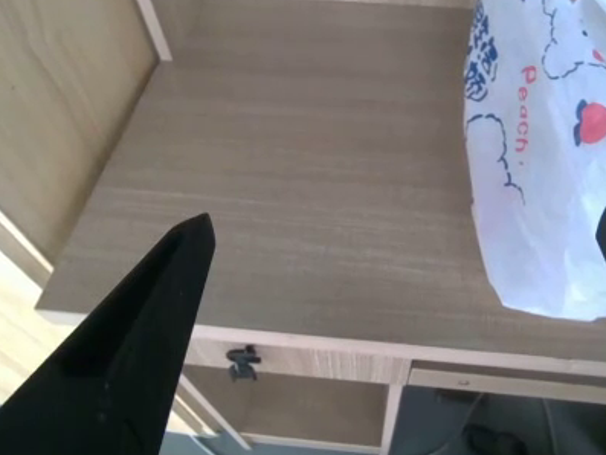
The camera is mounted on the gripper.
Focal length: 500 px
Prompt: Is it more than 90 cm from the camera to the spot at pixel (457, 287)?
Response: No

Prompt: Depth of the spot at pixel (106, 426) from the viewer? Use a full sentence.
Response: In this image, the depth of the spot at pixel (106, 426) is roughly 8.1 cm.

Prompt: Which one is less deep in the scene, the spot at pixel (40, 312) or the spot at pixel (567, 199)? Use a full sentence.
Response: Weighing the spot at pixel (40, 312) against the spot at pixel (567, 199) for camera distance, the nearer is the spot at pixel (567, 199).

Prompt: In this image, which is closer: the spot at pixel (434, 442) or the spot at pixel (235, 17)? Use a full sentence.
Response: Between the spot at pixel (235, 17) and the spot at pixel (434, 442), the nearer to the camera turns out to be the spot at pixel (235, 17).

Prompt: What's the camera depth reading for the spot at pixel (330, 200)? Use a full sentence.
Response: In camera coordinates, the spot at pixel (330, 200) has a depth of 48.4 cm.

Prompt: What distance separates the spot at pixel (40, 312) from the spot at pixel (330, 200)? Use a full sentence.
Response: Measured in 3D, the distance from the spot at pixel (40, 312) to the spot at pixel (330, 200) is 26.7 cm.

